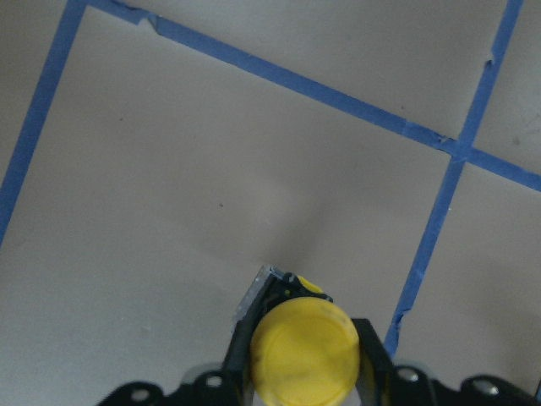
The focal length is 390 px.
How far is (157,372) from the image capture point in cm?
23.1

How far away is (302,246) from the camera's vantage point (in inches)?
9.39

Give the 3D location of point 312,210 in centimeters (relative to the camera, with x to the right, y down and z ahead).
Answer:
(2.4, 0.4, 23.8)

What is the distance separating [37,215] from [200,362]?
12.6cm

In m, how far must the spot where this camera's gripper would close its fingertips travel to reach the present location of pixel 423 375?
0.06

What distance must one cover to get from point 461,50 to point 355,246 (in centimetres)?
13.9

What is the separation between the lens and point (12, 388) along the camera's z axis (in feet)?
0.73

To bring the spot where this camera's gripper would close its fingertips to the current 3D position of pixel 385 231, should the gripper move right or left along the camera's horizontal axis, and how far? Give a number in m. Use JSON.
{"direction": "right", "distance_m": 0.059}

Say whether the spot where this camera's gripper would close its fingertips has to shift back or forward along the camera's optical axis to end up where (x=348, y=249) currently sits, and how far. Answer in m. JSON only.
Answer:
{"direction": "forward", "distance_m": 0.082}

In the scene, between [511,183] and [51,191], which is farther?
[511,183]

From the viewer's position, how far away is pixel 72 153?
22.1cm

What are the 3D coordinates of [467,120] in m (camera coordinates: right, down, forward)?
(0.123, -0.052, 0.247)

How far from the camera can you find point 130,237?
22.6cm

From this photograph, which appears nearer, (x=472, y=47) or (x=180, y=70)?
(x=180, y=70)

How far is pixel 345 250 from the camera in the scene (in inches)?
9.52

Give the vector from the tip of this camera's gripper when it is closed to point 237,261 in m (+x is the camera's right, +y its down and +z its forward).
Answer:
(-0.032, -0.023, 0.074)

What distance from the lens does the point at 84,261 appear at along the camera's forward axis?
0.22 m

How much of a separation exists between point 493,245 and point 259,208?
15.3 centimetres

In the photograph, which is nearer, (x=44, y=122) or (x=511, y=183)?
(x=44, y=122)

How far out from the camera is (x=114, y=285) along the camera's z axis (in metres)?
0.23

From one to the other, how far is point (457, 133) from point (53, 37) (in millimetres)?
244

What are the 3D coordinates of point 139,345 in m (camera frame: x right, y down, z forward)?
(-0.077, 0.083, 0.230)

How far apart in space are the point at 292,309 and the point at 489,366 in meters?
0.19

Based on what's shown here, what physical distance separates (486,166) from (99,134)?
0.24 metres

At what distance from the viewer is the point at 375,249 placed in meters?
0.24
